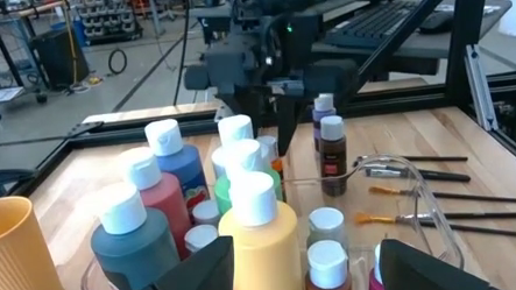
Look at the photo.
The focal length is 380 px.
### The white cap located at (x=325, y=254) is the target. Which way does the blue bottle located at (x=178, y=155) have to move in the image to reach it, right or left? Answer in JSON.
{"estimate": "right"}

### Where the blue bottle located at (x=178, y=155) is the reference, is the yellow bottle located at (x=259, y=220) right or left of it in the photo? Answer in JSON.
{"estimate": "right"}

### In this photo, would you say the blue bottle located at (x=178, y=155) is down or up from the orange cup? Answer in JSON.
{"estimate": "up"}

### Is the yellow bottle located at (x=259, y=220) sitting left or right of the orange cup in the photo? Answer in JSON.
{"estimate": "right"}

